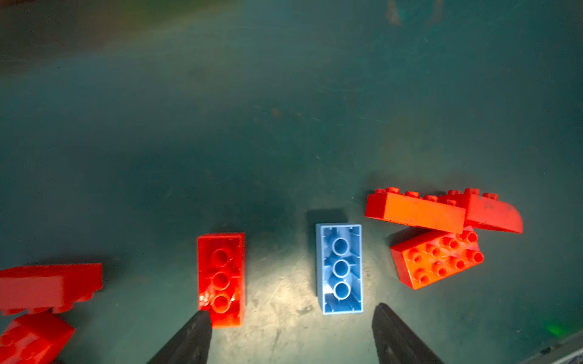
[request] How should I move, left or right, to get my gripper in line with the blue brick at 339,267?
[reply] Right
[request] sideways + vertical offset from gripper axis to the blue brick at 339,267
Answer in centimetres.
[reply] Right by 4.2 cm, down by 3.9 cm
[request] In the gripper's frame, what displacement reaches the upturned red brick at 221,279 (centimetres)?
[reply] Left by 5.0 cm, down by 3.8 cm, forward by 4.9 cm
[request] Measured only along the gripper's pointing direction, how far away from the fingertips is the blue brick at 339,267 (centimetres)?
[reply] 5.9 cm
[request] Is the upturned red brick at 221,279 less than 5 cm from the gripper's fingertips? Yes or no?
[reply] No
